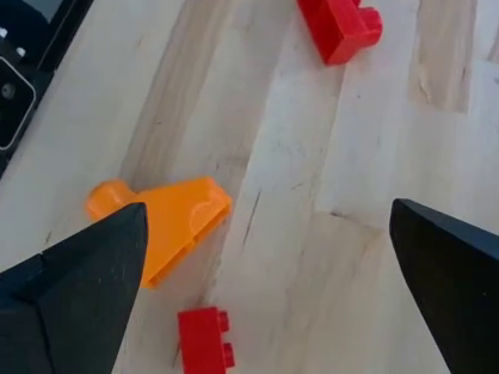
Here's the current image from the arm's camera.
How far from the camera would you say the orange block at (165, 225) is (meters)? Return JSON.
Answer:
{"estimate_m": 0.20}
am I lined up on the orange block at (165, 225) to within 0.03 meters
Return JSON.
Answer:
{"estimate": false}
